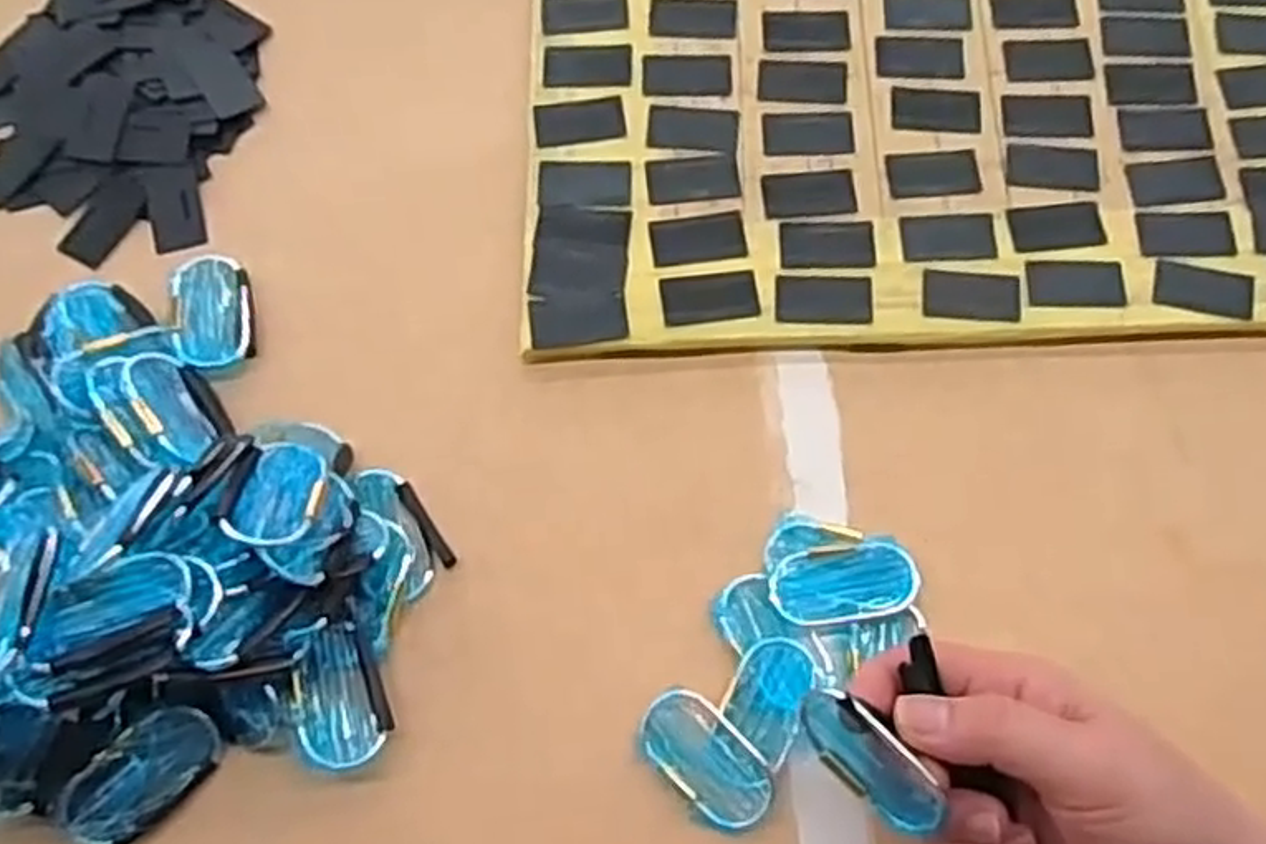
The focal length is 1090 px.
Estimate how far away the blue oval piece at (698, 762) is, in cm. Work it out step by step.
Opposite edges: (653, 701), (762, 825)
Physical size ≈ 6.2 cm
Size in pixels = √((762 - 653)² + (825 - 701)²) = 165 px
Distance = focal length · physical size / size in pixels = 1090 · 6.2 / 165 = 41.0 cm
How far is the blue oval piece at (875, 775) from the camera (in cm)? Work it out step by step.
Opposite edges: (808, 695), (943, 830)
Physical size ≈ 6.2 cm
Size in pixels = √((943 - 808)² + (830 - 695)²) = 191 px
Distance = focal length · physical size / size in pixels = 1090 · 6.2 / 191 = 35.4 cm
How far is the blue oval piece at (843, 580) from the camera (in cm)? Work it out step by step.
Opposite edges: (766, 579), (921, 579)
Physical size ≈ 6.2 cm
Size in pixels = 921 - 766 = 155 px
Distance = focal length · physical size / size in pixels = 1090 · 6.2 / 155 = 43.6 cm
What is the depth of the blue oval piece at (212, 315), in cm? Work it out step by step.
Opposite edges: (212, 255), (212, 375)
Physical size ≈ 5.3 cm
Size in pixels = 375 - 255 = 120 px
Distance = focal length · physical size / size in pixels = 1090 · 5.3 / 120 = 48.1 cm
